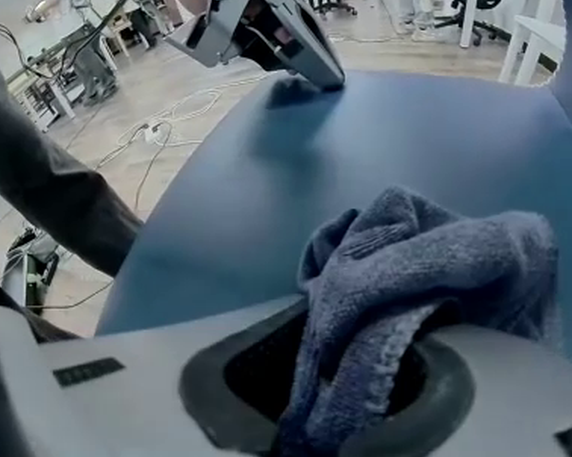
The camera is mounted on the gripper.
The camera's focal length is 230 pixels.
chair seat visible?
Yes.
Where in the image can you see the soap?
I can't tell, because I don't see any soap.
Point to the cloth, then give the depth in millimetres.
(436, 254), 73 mm
